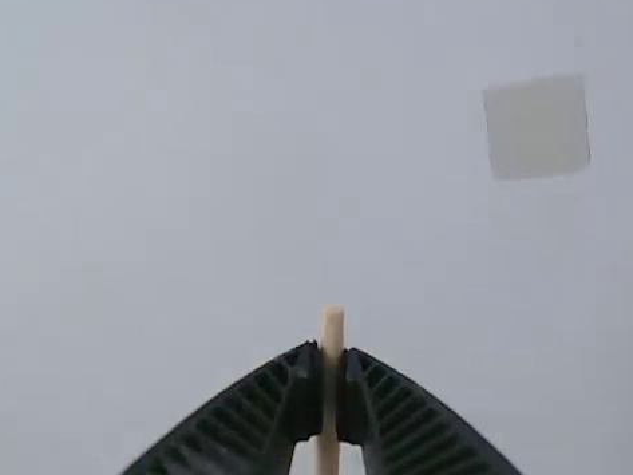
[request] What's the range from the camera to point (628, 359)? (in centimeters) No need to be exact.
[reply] 37 cm
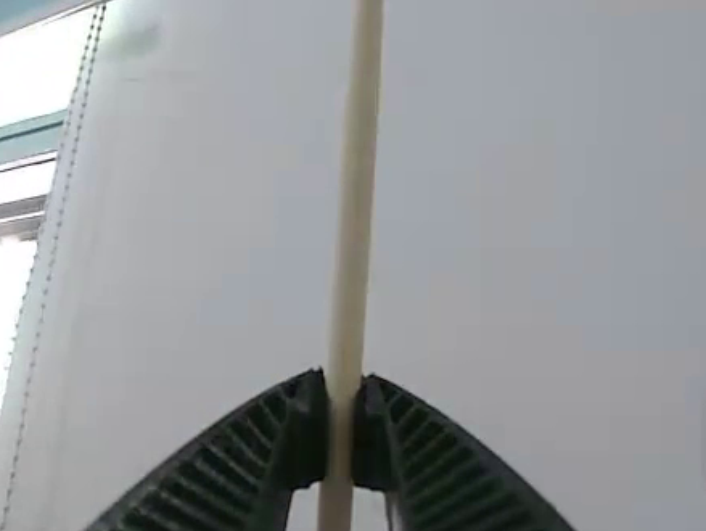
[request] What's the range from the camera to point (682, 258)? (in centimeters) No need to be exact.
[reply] 42 cm
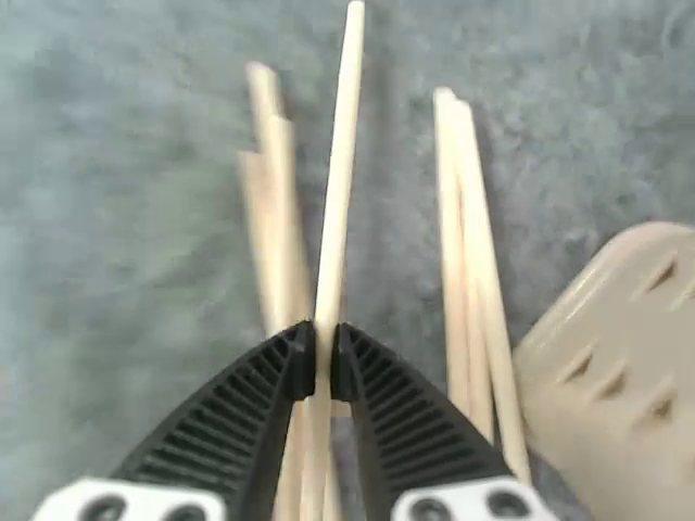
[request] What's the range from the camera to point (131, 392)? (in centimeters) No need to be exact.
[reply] 17 cm
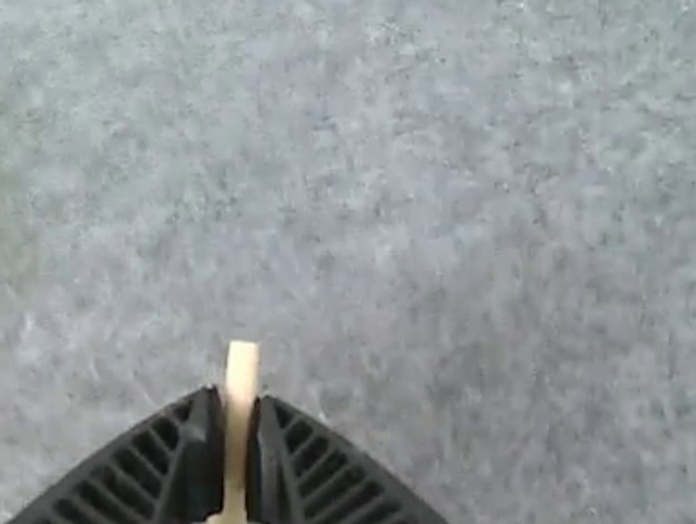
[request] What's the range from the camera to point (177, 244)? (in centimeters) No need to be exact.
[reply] 25 cm
